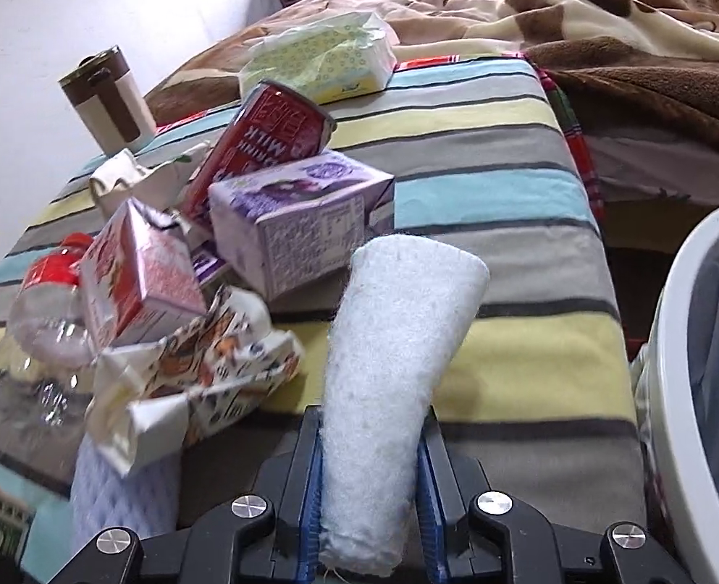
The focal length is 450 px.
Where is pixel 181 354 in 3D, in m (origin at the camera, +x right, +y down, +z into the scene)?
(-0.064, 0.022, 0.150)

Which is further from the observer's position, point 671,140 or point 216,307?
point 671,140

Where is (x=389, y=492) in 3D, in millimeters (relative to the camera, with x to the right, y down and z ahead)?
(7, 45, 92)

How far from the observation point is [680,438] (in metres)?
0.103

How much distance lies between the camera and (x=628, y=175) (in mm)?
400

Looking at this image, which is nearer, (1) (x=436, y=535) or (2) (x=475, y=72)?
(1) (x=436, y=535)

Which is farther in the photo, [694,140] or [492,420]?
[694,140]

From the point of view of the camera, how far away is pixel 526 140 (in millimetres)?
247

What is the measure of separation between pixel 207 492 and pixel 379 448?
0.288ft

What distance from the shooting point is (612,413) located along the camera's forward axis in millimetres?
125

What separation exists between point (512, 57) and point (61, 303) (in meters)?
0.404

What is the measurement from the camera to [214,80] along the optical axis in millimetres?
642

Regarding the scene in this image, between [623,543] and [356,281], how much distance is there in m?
0.099

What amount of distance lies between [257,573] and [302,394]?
10.5cm

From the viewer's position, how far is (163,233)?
19.5 centimetres

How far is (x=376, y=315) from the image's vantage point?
0.391 feet

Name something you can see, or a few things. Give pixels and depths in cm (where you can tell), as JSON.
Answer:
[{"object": "white foam net sleeve", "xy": [388, 380]}, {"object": "white lined wastebasket", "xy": [692, 409], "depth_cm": 10.7}, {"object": "striped bed cover", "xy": [526, 352], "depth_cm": 15.1}]

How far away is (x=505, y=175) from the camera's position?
227 millimetres
